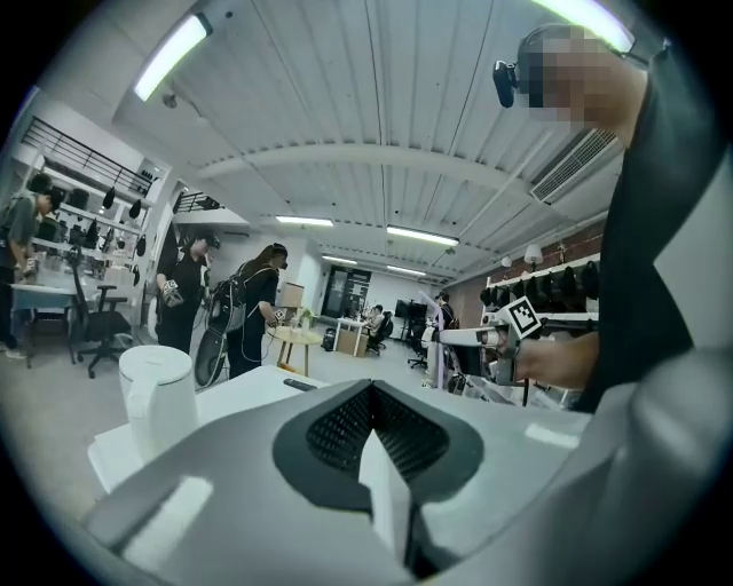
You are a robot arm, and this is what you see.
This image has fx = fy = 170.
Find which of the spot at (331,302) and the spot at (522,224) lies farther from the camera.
spot at (331,302)

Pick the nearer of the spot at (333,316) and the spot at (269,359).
spot at (269,359)

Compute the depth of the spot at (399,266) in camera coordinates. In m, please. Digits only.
4.76

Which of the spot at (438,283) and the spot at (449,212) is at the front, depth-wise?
spot at (449,212)

